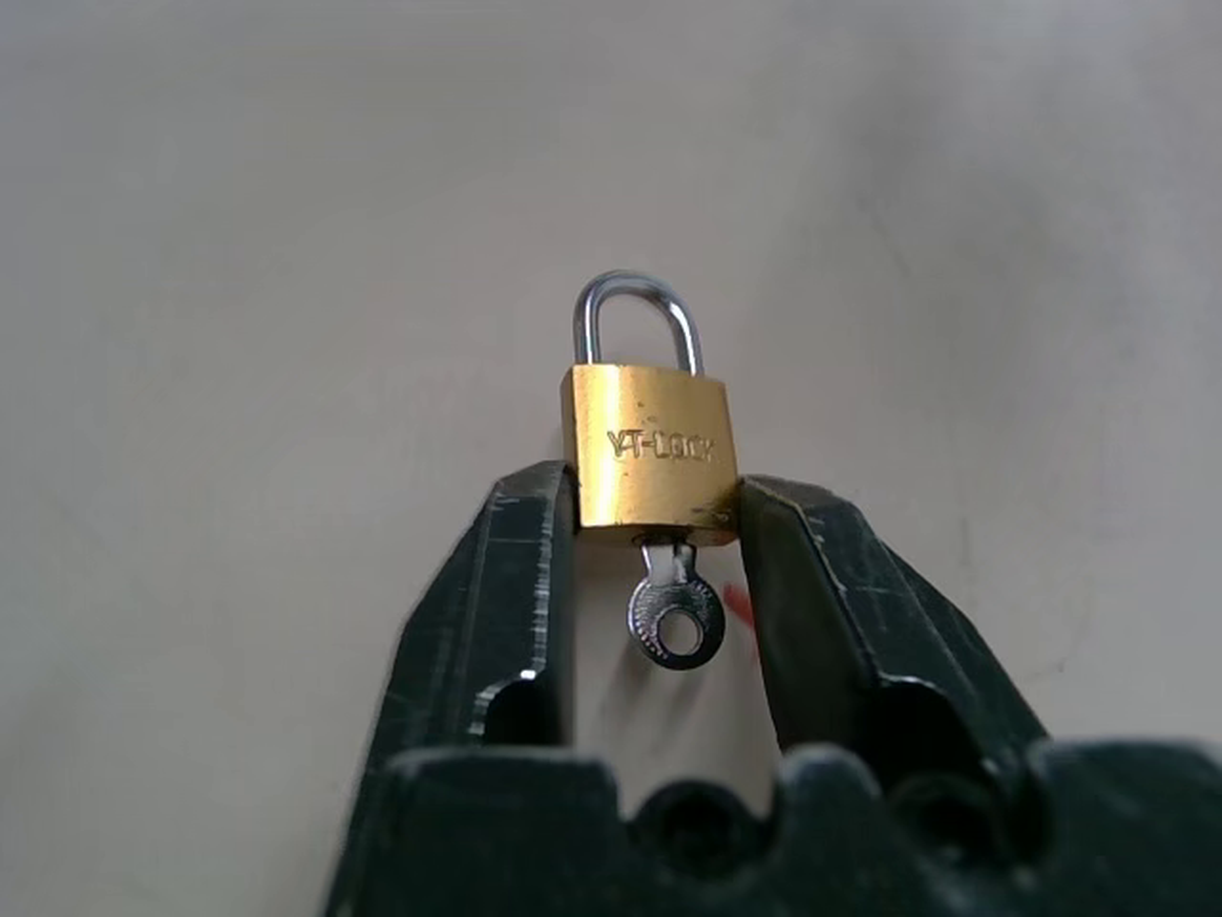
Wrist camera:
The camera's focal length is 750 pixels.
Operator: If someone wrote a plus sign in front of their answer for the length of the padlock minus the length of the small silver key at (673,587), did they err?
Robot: no
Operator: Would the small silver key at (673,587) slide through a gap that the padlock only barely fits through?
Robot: yes
